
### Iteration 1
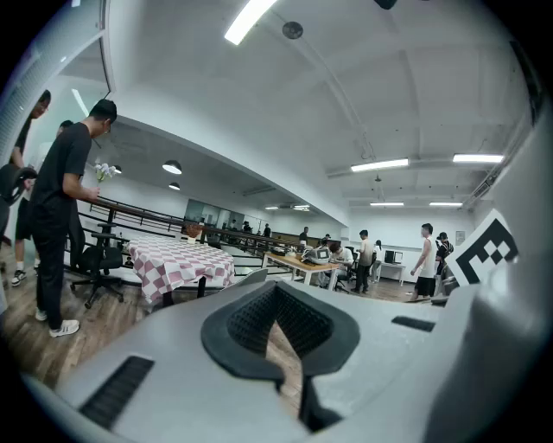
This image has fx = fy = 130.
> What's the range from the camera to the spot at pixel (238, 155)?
6.9 ft
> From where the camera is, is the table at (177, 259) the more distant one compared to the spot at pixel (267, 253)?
No

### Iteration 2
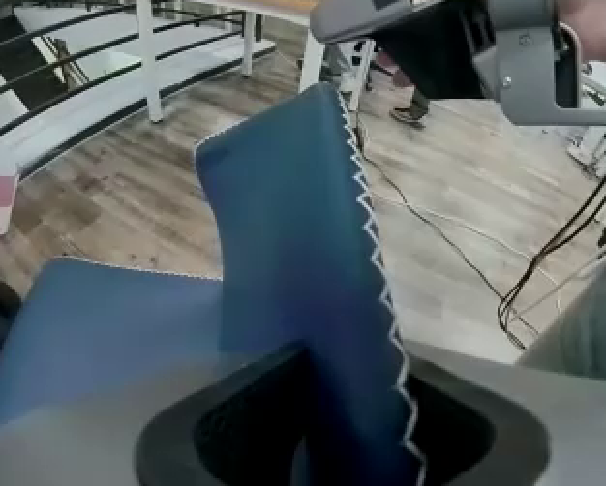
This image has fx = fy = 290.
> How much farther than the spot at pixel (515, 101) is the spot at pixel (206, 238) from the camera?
3.2 ft
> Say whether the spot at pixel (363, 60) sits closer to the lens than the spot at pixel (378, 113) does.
Yes
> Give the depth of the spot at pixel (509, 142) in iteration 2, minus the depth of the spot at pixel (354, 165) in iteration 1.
-1.4 ft
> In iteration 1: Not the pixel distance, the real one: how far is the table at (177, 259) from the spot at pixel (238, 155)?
6.3 ft
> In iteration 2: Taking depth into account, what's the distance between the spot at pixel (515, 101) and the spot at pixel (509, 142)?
8.7 ft
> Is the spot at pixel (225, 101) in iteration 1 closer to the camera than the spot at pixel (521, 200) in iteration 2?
No
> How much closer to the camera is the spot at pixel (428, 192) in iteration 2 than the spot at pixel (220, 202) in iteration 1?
16.1 ft
